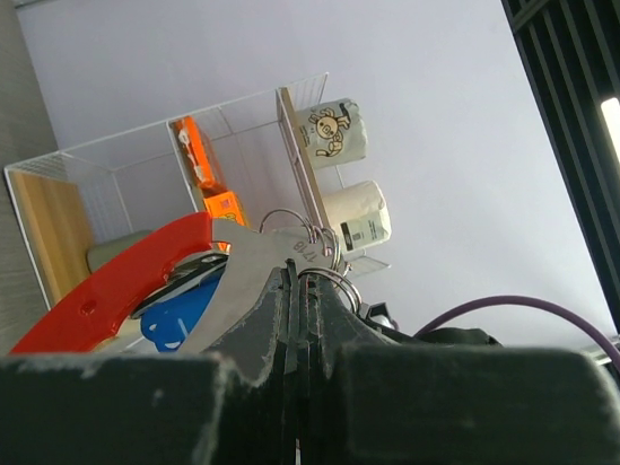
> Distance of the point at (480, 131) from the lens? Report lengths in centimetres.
89.0 centimetres from the camera.
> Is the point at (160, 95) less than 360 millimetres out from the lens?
Nope.
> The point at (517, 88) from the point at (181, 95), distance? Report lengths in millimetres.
Approximately 677 millimetres.
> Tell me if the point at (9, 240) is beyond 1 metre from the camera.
Nope.
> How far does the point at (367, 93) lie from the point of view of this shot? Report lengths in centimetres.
Approximately 87.7 centimetres.
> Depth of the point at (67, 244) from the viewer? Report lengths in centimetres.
Somewhere near 69.9 centimetres.
